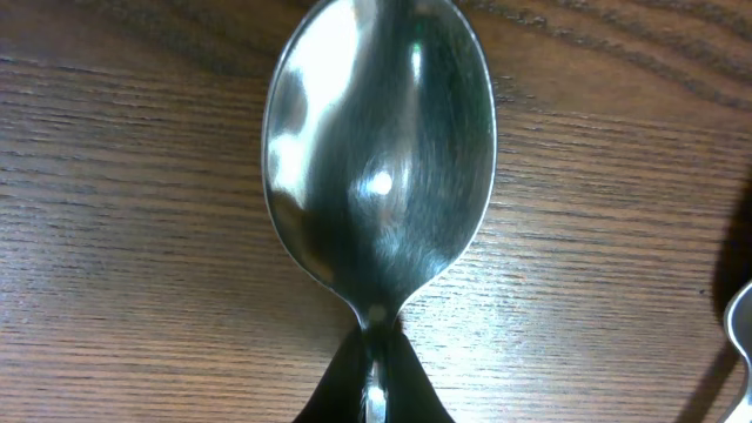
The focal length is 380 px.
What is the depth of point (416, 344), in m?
0.097
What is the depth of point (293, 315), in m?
0.092
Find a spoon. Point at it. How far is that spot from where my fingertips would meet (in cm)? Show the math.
Where the fingertips would meet: pixel (371, 350), depth ~ 9.5 cm
Spoon: pixel (380, 134), depth ~ 7.4 cm
Forward = object depth - fingertip depth = 7.4 - 9.5 = -2.1 cm
Right of the fingertips ~ 0.2 cm
Down from the fingertips ~ -5.0 cm
Straight-line distance = sqrt(forward**2 + right**2 + down**2) = sqrt((-2.1)**2 + 0.2**2 + (-5.0)**2) = 5.4 cm
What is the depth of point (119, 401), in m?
0.099
